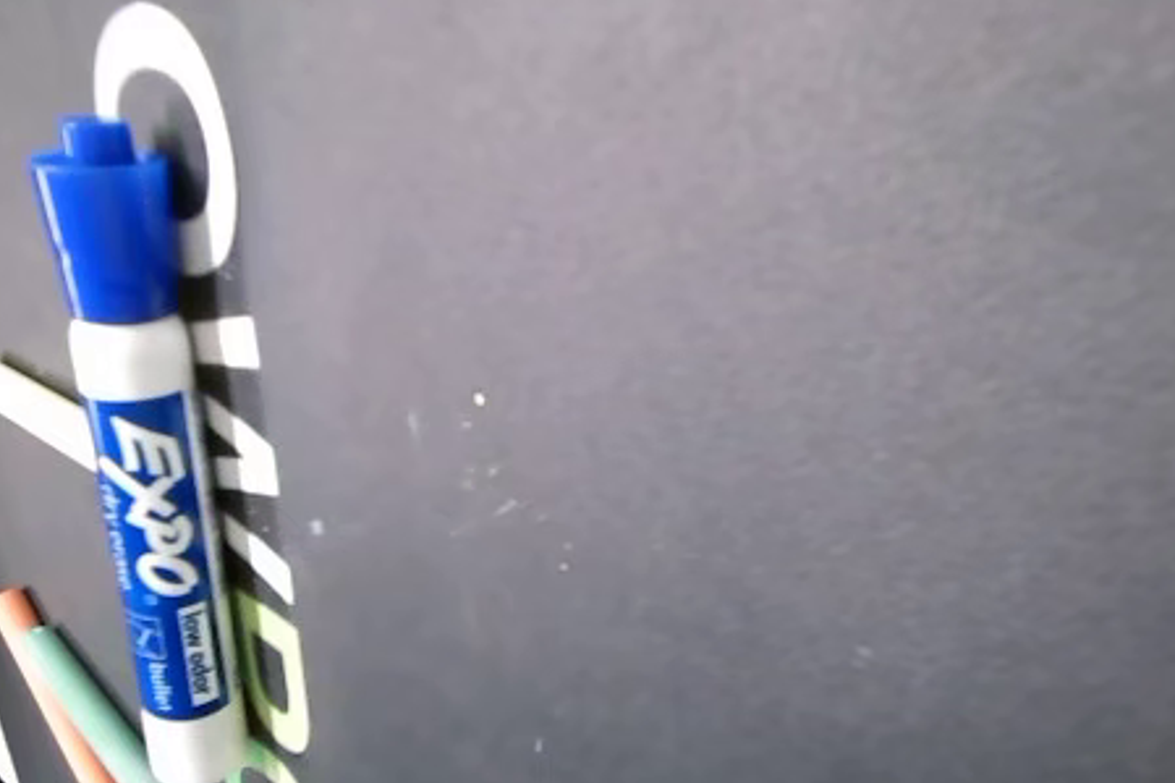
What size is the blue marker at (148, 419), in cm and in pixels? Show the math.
True size ≈ 11.8 cm
Edges: (90, 120), (220, 780)
Apparent size = √((220 - 90)² + (780 - 120)²) = 673 px
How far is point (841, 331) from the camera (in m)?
0.08
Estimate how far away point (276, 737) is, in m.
0.18
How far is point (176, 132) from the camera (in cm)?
13.3
